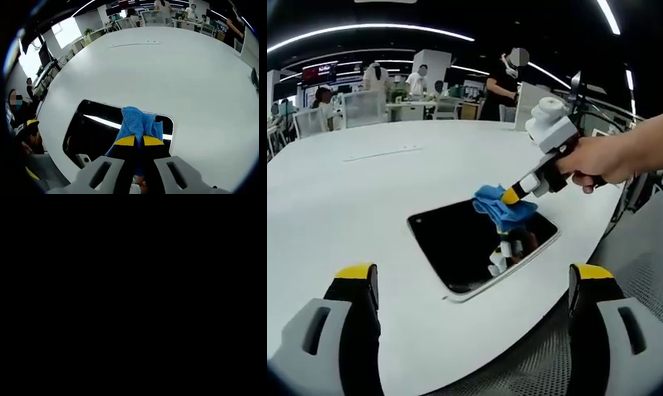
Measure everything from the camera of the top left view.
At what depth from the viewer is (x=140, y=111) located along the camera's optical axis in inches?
4.83

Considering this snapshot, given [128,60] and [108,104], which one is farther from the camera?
[128,60]

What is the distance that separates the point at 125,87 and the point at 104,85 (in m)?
0.066

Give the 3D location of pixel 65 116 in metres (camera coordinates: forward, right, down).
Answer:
(0.195, -0.210, 0.056)

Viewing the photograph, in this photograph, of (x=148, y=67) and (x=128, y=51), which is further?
(x=128, y=51)

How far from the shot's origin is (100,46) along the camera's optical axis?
505mm

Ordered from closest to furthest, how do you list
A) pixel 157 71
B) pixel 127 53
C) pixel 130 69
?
1. pixel 157 71
2. pixel 130 69
3. pixel 127 53

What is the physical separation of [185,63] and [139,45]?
23.8cm

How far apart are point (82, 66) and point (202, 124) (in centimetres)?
50.7

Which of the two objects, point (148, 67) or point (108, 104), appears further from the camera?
point (148, 67)

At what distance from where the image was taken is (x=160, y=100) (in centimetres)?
16.7

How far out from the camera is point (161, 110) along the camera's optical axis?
15.4 centimetres

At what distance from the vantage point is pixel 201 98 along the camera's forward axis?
0.481 ft

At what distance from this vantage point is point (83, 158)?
4.67 inches

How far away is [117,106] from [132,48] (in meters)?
0.299

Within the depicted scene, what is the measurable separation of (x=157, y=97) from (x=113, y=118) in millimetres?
99

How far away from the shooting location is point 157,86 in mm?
189

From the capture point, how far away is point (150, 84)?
0.196 m

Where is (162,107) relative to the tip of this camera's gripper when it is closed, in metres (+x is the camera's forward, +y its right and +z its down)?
(0.030, 0.044, -0.039)

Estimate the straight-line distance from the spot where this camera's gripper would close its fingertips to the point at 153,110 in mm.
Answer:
51

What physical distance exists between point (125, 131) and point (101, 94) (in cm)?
13.5

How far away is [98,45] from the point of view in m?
0.540

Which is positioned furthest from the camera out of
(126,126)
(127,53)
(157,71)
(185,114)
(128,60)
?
(127,53)

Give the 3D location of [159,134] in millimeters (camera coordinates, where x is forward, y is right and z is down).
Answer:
(111, 36, 52)

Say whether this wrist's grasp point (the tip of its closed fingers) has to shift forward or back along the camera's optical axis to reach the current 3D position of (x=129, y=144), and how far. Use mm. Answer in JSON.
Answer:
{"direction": "back", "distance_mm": 45}

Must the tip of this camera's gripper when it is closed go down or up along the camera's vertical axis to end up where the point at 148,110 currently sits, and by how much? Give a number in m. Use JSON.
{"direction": "up", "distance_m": 0.033}

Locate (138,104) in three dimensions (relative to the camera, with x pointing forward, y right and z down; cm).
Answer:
(17.1, 1.0, 1.3)
